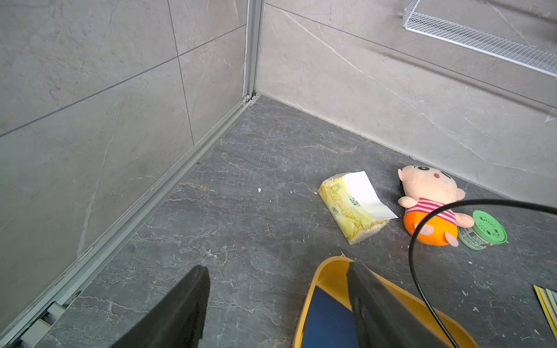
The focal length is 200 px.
[request] How far forward along the approach axis does the yellow tissue pack sit relative to the gripper's fingertips in mm?
[reply] Something like 234 mm.
[request] What direction, left or right, puts the gripper in line with the yellow tissue pack?
[reply] Should be right.
